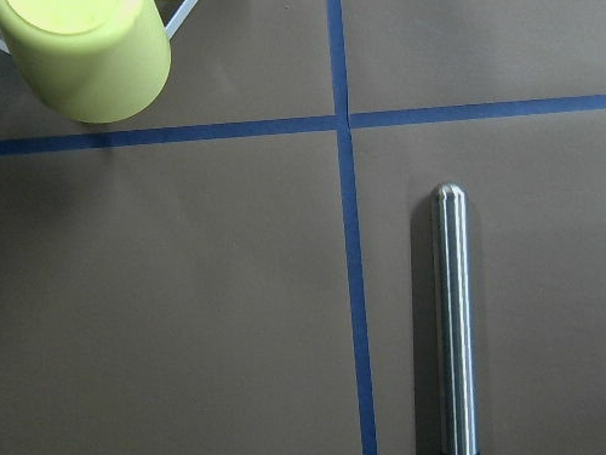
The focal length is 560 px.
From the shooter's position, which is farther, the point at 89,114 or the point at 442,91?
the point at 442,91

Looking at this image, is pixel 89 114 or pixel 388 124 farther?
pixel 388 124

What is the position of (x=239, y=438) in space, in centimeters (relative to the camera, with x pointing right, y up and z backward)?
(-4.2, -13.9, -37.7)

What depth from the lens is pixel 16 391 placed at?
37.9 centimetres

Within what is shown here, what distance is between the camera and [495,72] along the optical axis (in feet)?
1.206

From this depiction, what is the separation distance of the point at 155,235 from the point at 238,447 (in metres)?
0.149

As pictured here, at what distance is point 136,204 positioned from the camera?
1.228ft

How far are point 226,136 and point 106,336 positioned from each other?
0.152m

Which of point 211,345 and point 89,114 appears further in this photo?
point 211,345

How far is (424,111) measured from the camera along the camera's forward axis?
1.214ft

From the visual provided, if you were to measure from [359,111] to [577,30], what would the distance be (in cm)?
15.6

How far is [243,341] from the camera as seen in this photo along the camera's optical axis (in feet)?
1.231

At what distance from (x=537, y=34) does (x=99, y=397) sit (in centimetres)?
37.5

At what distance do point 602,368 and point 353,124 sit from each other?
234 mm

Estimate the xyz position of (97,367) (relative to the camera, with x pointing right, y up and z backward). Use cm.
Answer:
(-13.4, -9.1, -37.7)

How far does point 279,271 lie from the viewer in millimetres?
374

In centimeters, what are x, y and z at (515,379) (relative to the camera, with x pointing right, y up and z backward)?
(14.2, -10.1, -37.2)

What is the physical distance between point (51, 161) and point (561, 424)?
0.379 m

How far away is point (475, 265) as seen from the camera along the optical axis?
37.1cm

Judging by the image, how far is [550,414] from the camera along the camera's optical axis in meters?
0.372

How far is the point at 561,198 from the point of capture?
0.369 meters
